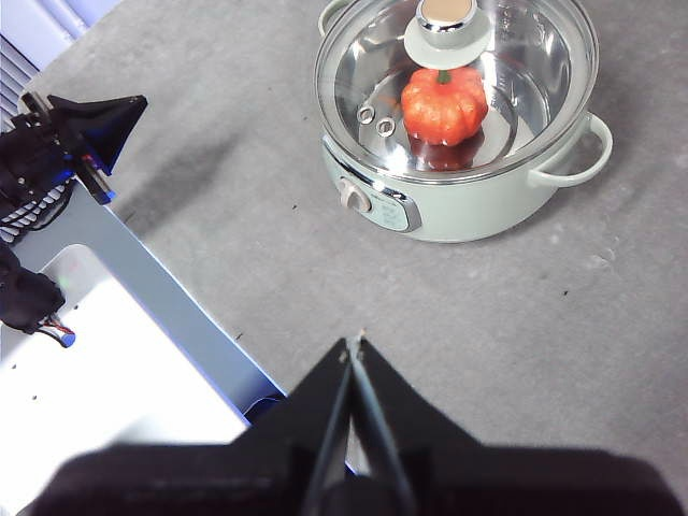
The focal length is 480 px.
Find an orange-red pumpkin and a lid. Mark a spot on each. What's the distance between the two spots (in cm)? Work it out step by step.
Orange-red pumpkin: at (443, 106), depth: about 44.3 cm
Lid: at (528, 66), depth: about 47.2 cm
Gap across the image: about 10.0 cm
Depth gap = 47.2 - 44.3 = 2.9 cm
Distance = sqrt(gap across the image^2 + depth gap^2) = sqrt(10.0^2 + 2.9^2) = 10.4 cm
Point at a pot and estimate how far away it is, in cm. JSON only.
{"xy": [463, 203], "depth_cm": 40.1}
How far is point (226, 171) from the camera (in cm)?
59.5
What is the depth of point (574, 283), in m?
0.464
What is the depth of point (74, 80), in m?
0.708
